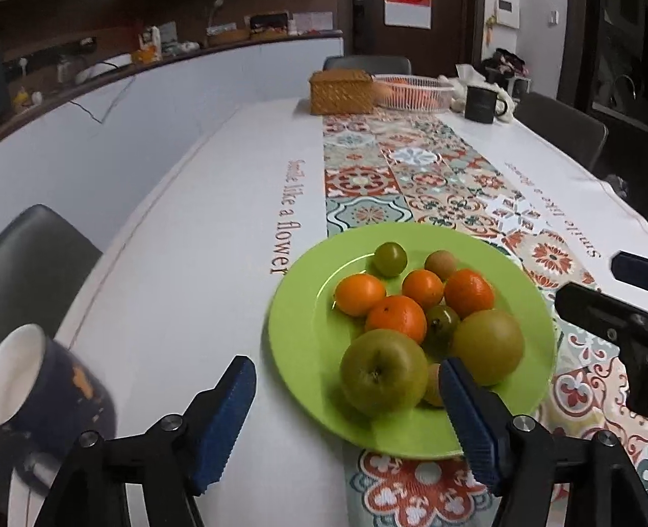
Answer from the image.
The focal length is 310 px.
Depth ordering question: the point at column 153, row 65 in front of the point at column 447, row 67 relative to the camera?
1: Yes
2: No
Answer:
1: Yes
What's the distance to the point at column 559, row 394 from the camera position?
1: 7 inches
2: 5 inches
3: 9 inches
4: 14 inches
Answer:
1: 7 inches
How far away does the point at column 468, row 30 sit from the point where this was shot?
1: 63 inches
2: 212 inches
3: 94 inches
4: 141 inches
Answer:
1: 63 inches
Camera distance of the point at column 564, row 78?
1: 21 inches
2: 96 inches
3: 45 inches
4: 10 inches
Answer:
3: 45 inches
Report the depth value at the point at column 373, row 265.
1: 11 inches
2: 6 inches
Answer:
1: 11 inches
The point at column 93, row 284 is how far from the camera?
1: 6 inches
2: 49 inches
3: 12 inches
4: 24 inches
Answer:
3: 12 inches
